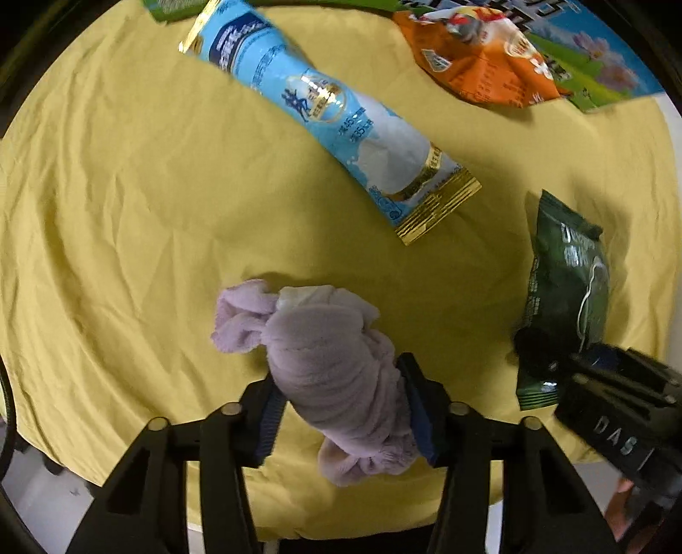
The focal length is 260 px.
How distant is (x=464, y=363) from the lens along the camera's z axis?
0.371 feet

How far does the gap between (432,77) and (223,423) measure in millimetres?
157

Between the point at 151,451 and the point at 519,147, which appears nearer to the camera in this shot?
the point at 151,451

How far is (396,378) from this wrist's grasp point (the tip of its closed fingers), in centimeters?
4.1

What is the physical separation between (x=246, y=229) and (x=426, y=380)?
0.285ft

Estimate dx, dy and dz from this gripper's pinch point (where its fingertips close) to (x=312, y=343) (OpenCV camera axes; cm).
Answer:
(-0.9, -1.8, -4.9)

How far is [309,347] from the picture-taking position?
81 millimetres

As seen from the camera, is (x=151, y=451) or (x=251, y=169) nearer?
(x=151, y=451)

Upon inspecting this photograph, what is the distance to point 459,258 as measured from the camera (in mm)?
104

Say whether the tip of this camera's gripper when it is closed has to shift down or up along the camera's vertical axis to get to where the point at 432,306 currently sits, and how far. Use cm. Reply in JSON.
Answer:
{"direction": "up", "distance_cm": 2.8}

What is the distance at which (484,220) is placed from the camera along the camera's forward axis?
4.01 inches

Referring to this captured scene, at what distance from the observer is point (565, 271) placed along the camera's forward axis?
9.7cm

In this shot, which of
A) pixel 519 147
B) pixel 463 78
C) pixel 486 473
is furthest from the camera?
pixel 519 147

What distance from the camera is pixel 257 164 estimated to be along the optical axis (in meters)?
0.088

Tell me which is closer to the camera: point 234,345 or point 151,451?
point 151,451

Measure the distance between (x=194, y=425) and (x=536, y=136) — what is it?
8.00 inches

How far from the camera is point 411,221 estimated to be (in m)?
0.094

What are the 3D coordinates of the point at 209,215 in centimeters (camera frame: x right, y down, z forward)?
(-5.2, -2.9, 9.0)

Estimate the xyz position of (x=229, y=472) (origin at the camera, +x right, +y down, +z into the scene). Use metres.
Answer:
(-0.027, 0.044, 0.047)

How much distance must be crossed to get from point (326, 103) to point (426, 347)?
0.108 metres

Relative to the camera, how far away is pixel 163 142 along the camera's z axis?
0.259 ft

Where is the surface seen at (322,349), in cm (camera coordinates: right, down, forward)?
(-0.6, 1.9, 8.2)

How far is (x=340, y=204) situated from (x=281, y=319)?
0.157 ft

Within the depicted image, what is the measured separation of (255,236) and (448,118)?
0.096 metres

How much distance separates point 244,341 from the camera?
94 mm

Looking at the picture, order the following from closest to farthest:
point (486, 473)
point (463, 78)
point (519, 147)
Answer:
point (486, 473) → point (463, 78) → point (519, 147)

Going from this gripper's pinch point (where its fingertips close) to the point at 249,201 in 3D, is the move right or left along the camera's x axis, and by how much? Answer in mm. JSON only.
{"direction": "left", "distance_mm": 35}
